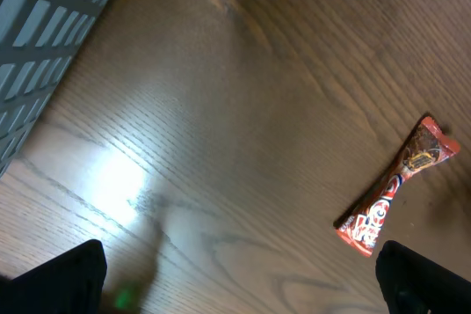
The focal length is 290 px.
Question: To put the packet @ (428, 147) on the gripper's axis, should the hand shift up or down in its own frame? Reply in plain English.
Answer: In the end effector's frame, the vertical direction toward the packet @ (428, 147) is down.

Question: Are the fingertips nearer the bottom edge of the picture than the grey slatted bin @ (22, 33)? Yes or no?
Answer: Yes.

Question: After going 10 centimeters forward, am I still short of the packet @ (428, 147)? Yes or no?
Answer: Yes.

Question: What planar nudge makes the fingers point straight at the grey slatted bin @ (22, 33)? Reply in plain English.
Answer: Along its own axes, the gripper should go toward the grey slatted bin @ (22, 33) by 12 centimeters left and 6 centimeters up.

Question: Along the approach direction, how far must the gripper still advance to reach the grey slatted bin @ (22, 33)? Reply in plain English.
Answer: For the fingertips to be even with the grey slatted bin @ (22, 33), the arm must advance 9 centimeters.

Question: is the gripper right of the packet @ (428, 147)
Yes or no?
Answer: No.

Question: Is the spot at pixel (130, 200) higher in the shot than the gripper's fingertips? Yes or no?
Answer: Yes.

